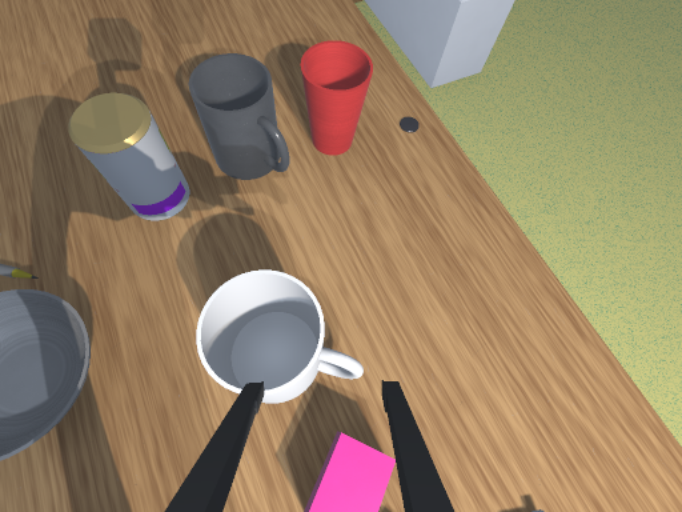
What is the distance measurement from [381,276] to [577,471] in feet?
0.830

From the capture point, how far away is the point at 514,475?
340 mm

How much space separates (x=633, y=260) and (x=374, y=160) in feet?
3.918

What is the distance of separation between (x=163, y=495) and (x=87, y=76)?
0.505 m

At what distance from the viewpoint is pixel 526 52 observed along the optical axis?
1.607m

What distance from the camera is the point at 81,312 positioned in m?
0.372

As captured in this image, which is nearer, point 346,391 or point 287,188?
point 346,391

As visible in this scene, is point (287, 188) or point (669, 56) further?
point (669, 56)

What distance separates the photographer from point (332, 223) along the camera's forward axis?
0.431 metres

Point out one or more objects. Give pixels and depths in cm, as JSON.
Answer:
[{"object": "coin", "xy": [409, 124], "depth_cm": 49.6}, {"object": "bowl", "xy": [37, 366], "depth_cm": 34.6}, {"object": "mug", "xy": [268, 336], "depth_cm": 37.0}, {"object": "can", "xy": [131, 154], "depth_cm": 31.9}, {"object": "cup", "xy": [332, 104], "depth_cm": 38.3}, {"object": "block", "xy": [350, 478], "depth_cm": 28.4}]

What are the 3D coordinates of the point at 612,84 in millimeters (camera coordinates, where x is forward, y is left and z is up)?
(1563, -1124, 710)

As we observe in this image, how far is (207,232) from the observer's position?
415 millimetres

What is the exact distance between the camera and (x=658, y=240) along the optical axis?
4.161 ft

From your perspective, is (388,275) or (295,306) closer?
(295,306)

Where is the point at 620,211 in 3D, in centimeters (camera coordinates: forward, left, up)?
(130.6, -96.7, 15.5)

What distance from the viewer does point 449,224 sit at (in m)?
0.441

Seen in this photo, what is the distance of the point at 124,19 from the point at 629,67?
76.31 inches

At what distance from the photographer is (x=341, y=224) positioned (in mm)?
431
